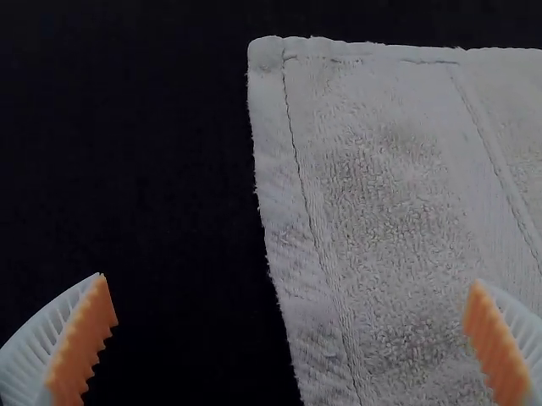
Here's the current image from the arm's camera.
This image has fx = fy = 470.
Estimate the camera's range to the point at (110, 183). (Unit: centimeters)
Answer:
Roughly 15.7cm.
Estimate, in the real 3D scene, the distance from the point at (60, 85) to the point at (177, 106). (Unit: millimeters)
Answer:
I'd say 60mm.
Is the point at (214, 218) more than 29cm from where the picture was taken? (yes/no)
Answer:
no
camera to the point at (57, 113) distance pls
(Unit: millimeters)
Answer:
Roughly 170mm from the viewpoint.
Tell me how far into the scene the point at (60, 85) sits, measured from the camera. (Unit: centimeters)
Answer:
Depth: 17.7cm.
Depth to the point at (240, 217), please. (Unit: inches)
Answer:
Somewhere near 6.1in.
